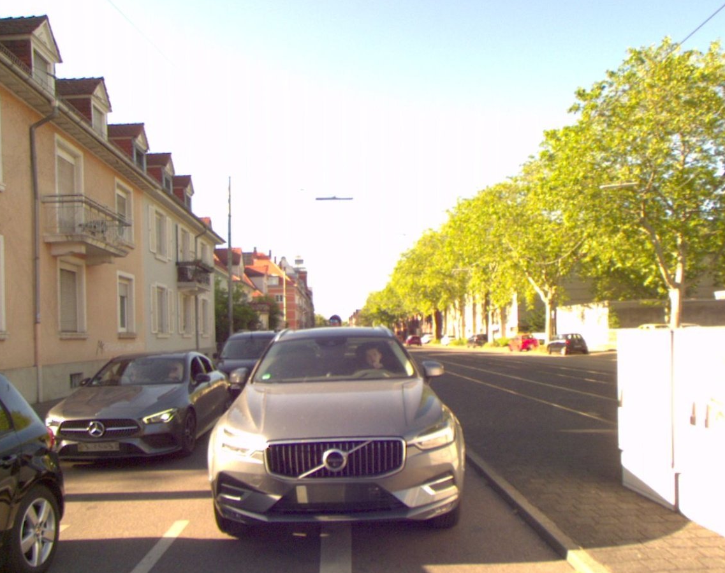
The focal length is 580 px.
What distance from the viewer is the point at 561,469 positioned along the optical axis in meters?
6.51

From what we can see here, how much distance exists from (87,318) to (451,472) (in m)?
15.2

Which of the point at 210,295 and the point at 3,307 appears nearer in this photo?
the point at 3,307

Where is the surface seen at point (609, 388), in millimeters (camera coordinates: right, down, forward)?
(6295, 2651, 15083)

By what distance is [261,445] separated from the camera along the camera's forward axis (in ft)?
12.9

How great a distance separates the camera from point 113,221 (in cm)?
1621

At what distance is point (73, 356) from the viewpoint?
15.4 m

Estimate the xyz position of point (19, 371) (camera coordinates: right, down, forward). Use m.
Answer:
(-7.89, 1.94, 12.74)

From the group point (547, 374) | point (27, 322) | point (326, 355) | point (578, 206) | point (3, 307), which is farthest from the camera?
point (578, 206)

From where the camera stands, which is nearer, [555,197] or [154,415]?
[154,415]

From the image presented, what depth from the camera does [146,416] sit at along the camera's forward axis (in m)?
7.03

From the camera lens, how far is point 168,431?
7.07 metres

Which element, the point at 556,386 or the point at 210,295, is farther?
the point at 210,295

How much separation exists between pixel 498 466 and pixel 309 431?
3.61 metres

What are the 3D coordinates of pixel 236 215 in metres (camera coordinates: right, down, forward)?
(-8.40, -4.48, 38.16)

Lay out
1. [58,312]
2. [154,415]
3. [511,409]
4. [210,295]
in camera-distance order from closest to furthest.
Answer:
[154,415]
[511,409]
[58,312]
[210,295]

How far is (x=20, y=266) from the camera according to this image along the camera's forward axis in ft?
43.0

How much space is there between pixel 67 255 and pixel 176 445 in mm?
9531

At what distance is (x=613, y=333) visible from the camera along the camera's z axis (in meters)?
42.1

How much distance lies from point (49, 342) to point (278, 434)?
41.2ft

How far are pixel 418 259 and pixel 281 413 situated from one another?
7362cm

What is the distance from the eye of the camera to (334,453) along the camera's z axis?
3679mm

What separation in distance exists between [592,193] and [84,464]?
27.2m
